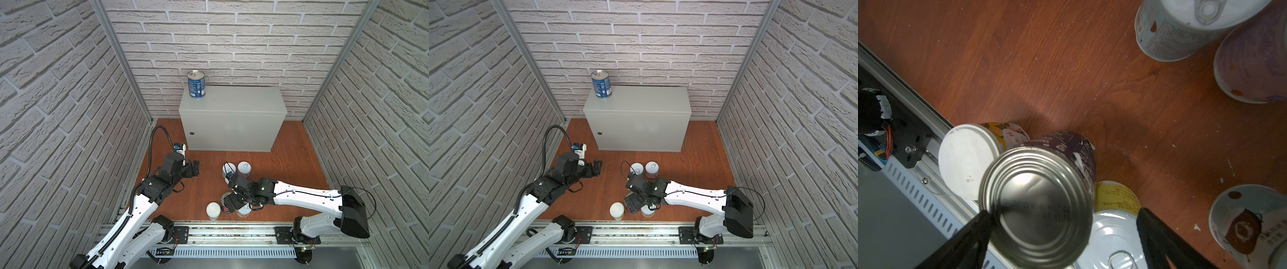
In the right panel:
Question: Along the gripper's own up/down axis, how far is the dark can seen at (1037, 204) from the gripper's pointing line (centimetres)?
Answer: up: 1.3 cm

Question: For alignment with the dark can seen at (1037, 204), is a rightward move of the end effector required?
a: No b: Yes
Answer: a: No

